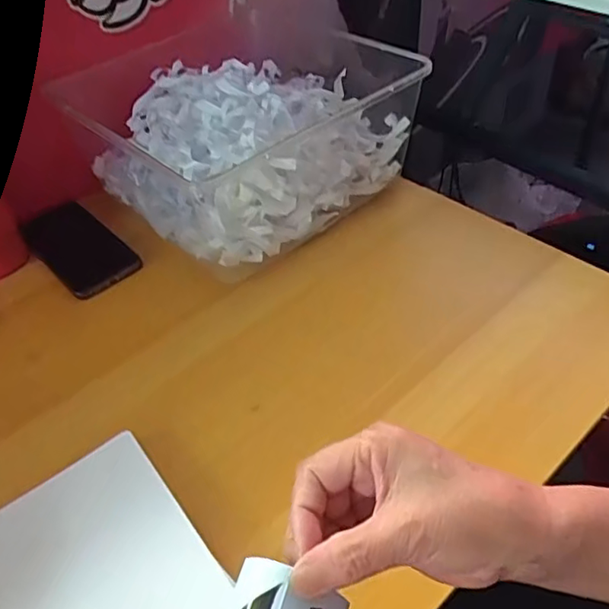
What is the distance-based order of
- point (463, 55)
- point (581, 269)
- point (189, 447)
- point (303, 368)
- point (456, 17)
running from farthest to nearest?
point (463, 55) → point (456, 17) → point (581, 269) → point (303, 368) → point (189, 447)

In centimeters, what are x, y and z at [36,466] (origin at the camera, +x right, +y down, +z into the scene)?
(-21.1, 12.7, 45.8)

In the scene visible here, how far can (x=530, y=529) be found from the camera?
260mm

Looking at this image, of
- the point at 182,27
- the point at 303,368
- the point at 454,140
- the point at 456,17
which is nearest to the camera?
the point at 303,368

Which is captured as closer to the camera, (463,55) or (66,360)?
(66,360)

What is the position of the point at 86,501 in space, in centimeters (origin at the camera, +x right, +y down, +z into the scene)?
(-14.8, 13.4, 39.6)

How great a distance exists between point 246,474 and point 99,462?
0.348ft

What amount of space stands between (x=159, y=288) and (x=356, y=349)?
0.691ft

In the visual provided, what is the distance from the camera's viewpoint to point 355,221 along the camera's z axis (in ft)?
2.033

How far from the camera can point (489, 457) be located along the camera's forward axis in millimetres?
471

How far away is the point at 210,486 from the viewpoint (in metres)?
0.423

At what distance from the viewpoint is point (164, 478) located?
422 mm

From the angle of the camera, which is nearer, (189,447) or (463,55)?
(189,447)

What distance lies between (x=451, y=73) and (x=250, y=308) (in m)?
0.989

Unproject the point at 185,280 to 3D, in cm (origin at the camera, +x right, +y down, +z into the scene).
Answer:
(-11.9, -2.4, 58.4)

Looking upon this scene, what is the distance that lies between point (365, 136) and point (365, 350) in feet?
0.846

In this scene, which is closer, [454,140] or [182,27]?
[182,27]

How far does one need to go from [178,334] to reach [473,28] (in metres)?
0.906

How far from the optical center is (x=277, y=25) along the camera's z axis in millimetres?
794

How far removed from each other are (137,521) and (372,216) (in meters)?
0.382

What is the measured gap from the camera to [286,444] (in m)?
0.448

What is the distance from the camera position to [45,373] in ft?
1.713

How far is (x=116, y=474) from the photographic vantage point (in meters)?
0.413
